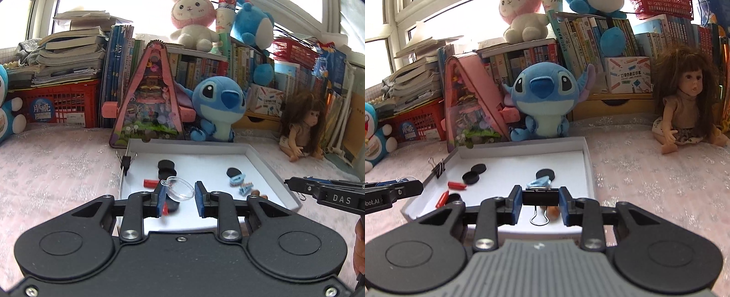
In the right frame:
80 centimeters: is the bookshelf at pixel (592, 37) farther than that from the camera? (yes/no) No
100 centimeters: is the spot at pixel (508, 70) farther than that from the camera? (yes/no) No
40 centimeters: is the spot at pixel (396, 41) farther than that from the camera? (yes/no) Yes
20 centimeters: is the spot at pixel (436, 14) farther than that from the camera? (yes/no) Yes
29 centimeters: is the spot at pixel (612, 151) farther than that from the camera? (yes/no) Yes
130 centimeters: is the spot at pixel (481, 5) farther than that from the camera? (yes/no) No
